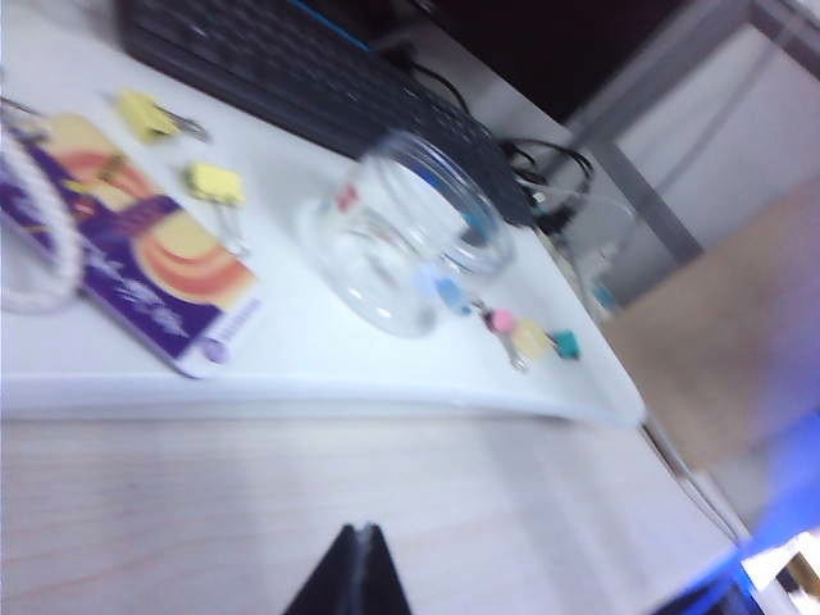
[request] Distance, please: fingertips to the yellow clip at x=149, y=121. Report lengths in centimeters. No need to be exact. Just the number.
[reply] 24
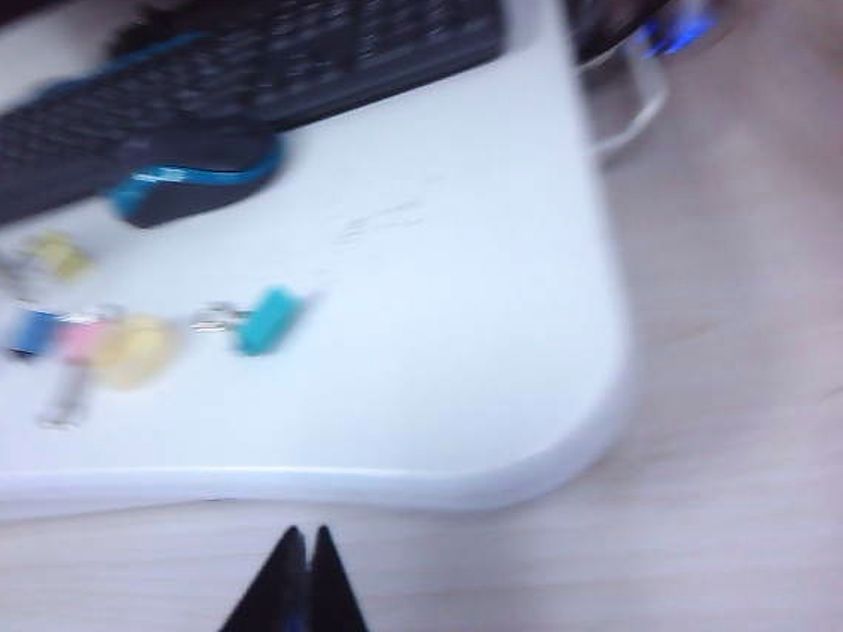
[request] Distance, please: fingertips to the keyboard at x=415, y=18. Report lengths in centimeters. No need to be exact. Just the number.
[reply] 33
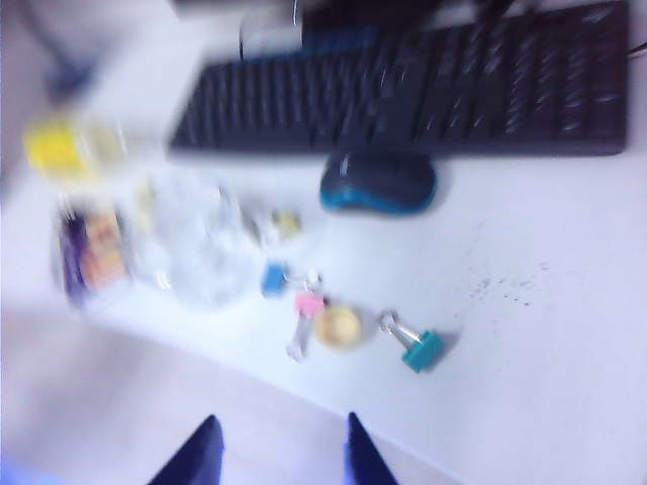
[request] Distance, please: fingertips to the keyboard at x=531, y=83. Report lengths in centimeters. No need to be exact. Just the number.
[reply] 34
